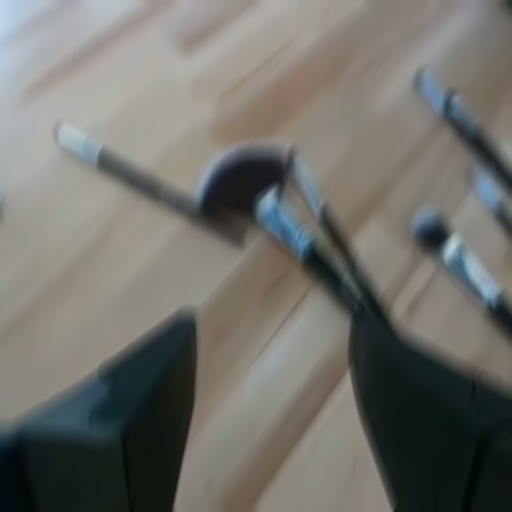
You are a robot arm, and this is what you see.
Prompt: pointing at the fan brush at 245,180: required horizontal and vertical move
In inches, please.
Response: Left 0.3 in, up 0.1 in.

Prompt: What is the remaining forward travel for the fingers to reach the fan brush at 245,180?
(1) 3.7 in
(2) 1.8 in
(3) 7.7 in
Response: (3)

